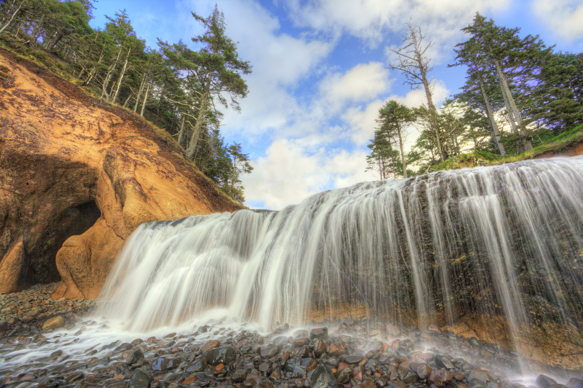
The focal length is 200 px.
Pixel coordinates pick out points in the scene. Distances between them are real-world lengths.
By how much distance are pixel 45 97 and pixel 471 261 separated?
18.9m

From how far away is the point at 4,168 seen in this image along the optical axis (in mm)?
8125

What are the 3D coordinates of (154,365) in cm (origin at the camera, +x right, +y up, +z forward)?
(-173, -217, 252)

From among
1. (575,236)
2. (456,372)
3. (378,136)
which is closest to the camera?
(456,372)

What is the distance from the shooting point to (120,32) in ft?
75.3

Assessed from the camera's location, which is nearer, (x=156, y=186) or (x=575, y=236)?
(x=575, y=236)

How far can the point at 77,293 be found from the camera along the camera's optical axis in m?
7.74

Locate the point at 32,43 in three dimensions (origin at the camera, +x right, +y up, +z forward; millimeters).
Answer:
(-30281, 17629, 23344)

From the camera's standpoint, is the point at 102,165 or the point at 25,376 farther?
the point at 102,165

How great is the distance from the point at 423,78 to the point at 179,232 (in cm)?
1998

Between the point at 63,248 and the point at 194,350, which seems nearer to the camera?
the point at 194,350

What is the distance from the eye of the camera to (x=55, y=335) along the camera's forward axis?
13.7ft

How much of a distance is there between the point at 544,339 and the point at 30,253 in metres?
16.3

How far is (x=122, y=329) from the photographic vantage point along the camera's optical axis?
15.4ft

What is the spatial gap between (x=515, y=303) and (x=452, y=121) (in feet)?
60.1

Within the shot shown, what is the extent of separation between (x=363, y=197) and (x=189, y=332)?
15.6ft

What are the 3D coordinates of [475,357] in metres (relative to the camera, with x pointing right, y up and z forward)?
(2.47, -2.19, 2.68)

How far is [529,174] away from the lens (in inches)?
128

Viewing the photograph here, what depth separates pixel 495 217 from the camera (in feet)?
10.5

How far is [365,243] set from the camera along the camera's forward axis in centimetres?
416

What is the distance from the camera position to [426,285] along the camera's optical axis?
3471 mm

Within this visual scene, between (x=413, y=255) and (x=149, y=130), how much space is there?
17370mm

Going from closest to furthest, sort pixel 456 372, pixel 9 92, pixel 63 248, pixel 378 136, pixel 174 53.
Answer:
pixel 456 372, pixel 63 248, pixel 9 92, pixel 174 53, pixel 378 136
